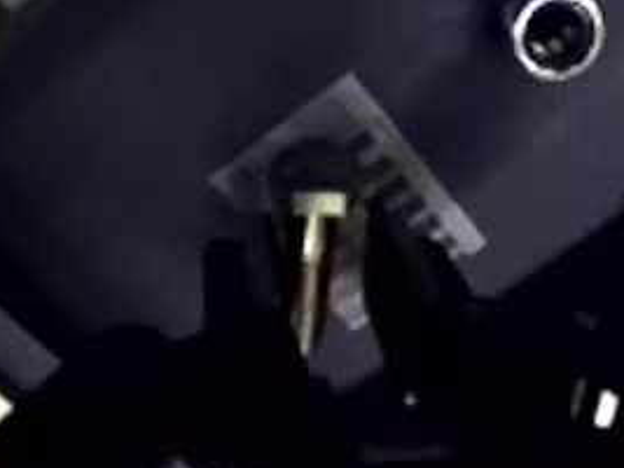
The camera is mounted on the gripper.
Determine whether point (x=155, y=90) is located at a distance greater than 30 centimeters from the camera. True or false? False
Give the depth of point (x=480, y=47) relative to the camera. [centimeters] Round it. ~17 centimeters
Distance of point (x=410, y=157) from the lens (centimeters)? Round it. ~18 centimeters
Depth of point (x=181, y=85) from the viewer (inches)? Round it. ~7 inches
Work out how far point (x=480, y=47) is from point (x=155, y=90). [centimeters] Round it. ~6 centimeters
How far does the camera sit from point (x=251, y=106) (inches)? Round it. ~7 inches
